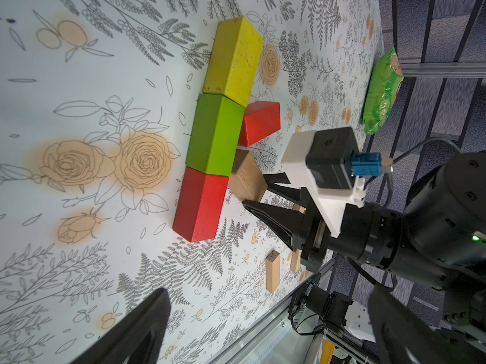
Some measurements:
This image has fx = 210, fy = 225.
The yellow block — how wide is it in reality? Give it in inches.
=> 1.6in
